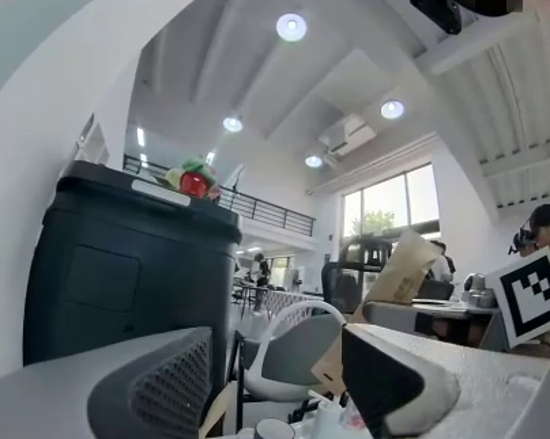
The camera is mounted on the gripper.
The camera sees pixel (158,156) at a depth of 5.48 metres.
The distance between the lens and pixel (456,169) is 3.71 metres.
Of pixel (424,125) and pixel (206,132), the lower depth value goes to pixel (424,125).
Looking at pixel (283,61) and pixel (402,218), what sits nearer the lens is pixel (283,61).
The picture puts pixel (312,53) at a depth of 3.75 metres.
Pixel (283,61) lies at a distance from pixel (424,125) of about 3.65 metres.
